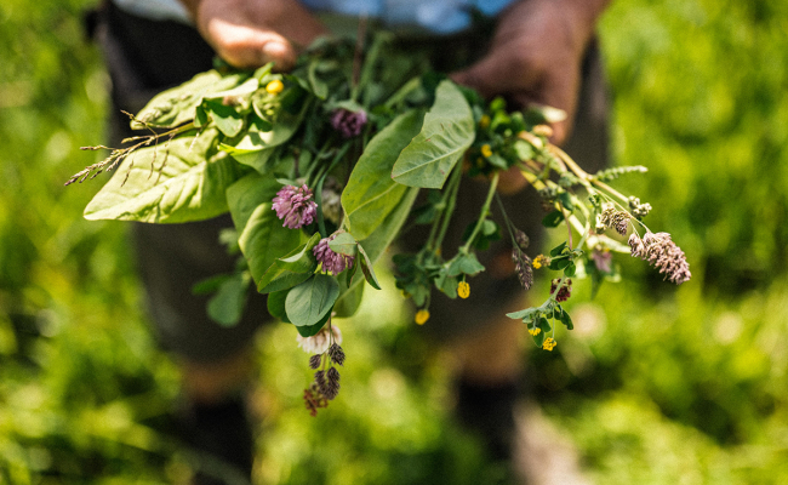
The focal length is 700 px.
(1) I'm curious how wide the broad green leaf @ (169, 183) is. Use cm. Digits only.
Solution: 5.1
(2) Determine the length of the dried seed head @ (666, 257). Use cm. Digits only.
Solution: 3.3
(3) How wide must the gripper open to fit around the dried seed head @ (666, 257) (cm)? Digits only.
Solution: 1.6
